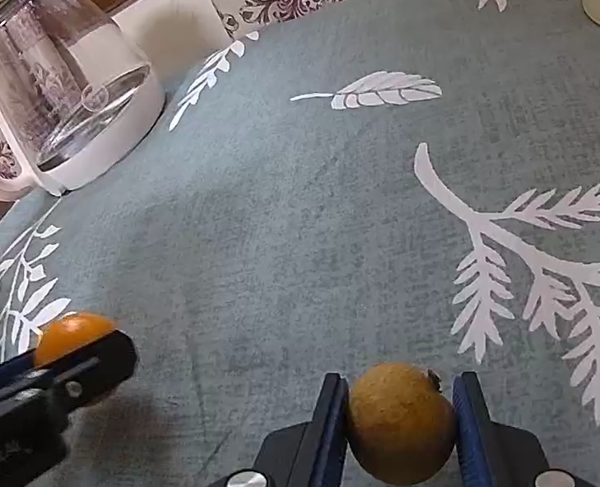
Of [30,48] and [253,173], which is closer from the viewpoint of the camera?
[253,173]

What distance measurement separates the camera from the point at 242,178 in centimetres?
27.5

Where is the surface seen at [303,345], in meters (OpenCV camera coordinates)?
(0.001, 0.035, 0.174)

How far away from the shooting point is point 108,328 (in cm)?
18.9

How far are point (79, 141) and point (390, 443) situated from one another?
1.313 feet

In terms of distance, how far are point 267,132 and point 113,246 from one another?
0.382ft

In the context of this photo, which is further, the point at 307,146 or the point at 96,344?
the point at 307,146

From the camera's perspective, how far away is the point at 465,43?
278mm

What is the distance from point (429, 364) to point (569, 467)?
5.3 cm

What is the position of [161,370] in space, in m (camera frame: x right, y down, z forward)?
(-0.059, 0.052, 0.202)

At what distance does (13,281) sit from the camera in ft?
1.153

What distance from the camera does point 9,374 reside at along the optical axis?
0.600 feet

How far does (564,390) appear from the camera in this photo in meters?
0.116

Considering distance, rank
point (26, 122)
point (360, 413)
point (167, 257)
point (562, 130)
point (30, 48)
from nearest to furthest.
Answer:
point (360, 413)
point (562, 130)
point (167, 257)
point (30, 48)
point (26, 122)

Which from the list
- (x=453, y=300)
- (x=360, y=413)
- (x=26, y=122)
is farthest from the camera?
(x=26, y=122)

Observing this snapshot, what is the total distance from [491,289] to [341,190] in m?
0.092

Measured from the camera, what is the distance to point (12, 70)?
37.7 cm

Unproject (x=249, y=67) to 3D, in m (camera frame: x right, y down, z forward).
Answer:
(-0.046, -0.147, 0.409)

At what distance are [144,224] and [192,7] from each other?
38.5 centimetres

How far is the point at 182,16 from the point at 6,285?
0.389m

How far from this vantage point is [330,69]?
328 millimetres

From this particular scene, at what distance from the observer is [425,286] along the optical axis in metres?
0.165

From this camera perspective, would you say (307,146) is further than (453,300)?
Yes
